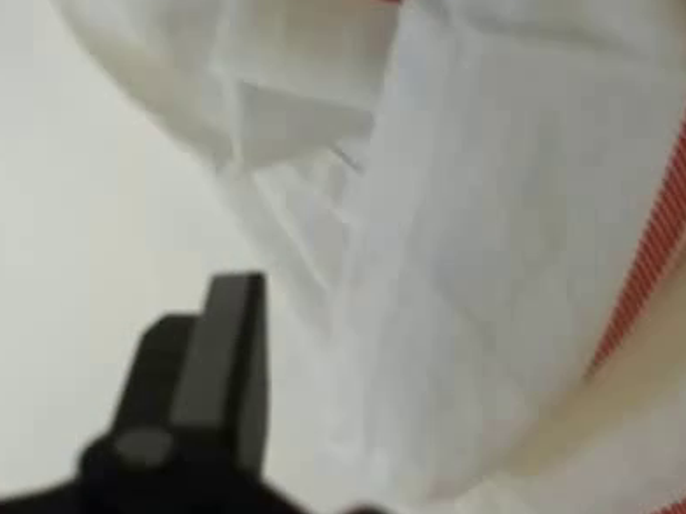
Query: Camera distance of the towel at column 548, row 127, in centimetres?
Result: Looks like 29.6 cm.
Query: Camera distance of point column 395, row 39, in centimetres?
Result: Looks like 30.5 cm.
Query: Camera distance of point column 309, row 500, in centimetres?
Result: Looks like 35.4 cm.
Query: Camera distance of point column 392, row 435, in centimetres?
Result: Looks like 32.3 cm.
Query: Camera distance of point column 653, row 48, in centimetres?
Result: Looks like 28.7 cm.
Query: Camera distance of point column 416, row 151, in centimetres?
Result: Looks like 30.4 cm.
